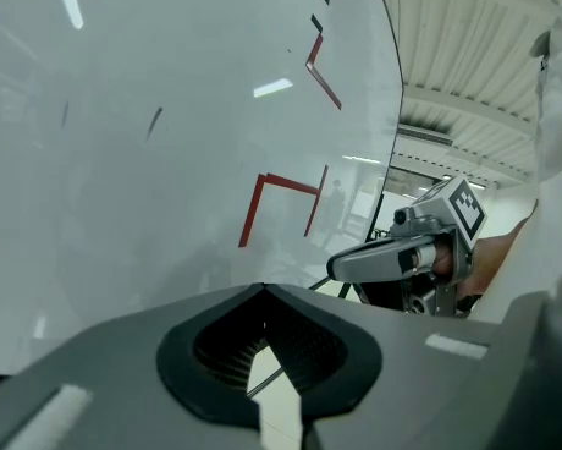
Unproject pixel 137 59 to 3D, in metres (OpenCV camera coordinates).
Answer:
(-0.082, -0.093, 0.061)

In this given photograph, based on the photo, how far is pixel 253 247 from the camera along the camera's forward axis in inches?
8.44

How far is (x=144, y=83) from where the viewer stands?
0.072 metres

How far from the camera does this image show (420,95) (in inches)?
69.35

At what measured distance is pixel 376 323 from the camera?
6.3 centimetres

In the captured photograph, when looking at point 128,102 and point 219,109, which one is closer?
point 128,102

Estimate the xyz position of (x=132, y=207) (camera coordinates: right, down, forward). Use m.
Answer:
(-0.096, -0.009, 0.098)

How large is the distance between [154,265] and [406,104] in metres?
3.424

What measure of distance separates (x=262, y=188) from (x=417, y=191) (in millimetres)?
4977

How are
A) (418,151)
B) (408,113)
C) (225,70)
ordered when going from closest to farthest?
(225,70) → (408,113) → (418,151)

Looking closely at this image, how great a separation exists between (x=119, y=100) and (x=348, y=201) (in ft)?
1.490

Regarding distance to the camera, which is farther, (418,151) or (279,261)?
(418,151)

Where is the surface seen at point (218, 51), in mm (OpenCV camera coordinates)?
(-44, -125, 94)

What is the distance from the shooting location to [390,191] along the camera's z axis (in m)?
4.144

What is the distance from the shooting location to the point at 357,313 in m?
0.072

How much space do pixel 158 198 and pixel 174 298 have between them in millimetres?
97

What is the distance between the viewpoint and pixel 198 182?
0.130 meters

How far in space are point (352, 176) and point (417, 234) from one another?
0.249 m

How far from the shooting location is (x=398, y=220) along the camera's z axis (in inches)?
8.65

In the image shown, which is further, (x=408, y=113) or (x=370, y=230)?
(x=408, y=113)

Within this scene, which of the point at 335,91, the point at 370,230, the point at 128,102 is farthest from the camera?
the point at 370,230

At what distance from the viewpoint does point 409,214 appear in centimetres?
20.8

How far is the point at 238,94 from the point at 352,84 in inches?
10.31
